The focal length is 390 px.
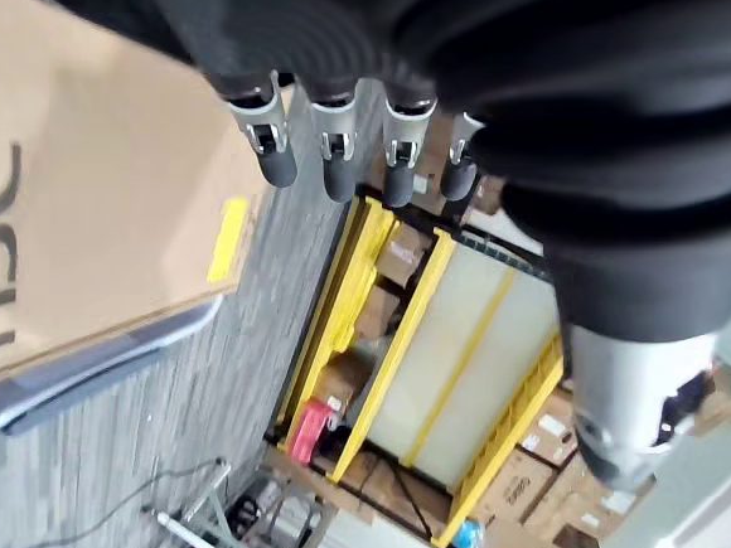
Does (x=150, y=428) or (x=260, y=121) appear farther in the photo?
(x=150, y=428)

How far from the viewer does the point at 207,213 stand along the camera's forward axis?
0.393m

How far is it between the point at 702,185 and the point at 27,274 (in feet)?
1.143

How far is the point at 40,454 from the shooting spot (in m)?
0.929

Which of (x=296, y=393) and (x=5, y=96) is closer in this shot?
(x=5, y=96)

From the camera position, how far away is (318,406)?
6.687 feet

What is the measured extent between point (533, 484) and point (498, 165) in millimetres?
2361

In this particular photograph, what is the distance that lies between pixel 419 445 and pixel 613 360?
242.7 centimetres

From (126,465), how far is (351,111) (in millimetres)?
1490

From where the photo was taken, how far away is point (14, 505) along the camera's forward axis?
918mm

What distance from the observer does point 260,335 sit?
1.672m

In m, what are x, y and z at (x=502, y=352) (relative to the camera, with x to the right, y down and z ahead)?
(0.693, 0.400, 1.931)

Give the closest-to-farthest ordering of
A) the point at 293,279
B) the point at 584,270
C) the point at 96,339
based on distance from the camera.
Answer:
1. the point at 584,270
2. the point at 96,339
3. the point at 293,279

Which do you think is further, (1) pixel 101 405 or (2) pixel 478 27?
(1) pixel 101 405

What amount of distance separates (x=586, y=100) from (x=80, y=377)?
1.603 ft

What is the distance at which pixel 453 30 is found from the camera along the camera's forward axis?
7.0cm

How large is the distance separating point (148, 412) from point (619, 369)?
4.608 ft

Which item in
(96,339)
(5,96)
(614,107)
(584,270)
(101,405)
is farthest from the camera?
(101,405)

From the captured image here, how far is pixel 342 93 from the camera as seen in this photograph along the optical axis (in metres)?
0.143

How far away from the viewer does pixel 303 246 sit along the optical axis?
5.439ft

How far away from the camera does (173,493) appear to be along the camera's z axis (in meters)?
1.624

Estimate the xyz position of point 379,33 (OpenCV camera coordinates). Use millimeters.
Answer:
(3, -43, 73)

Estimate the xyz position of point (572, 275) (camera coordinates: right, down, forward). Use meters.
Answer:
(0.052, 0.001, 0.096)
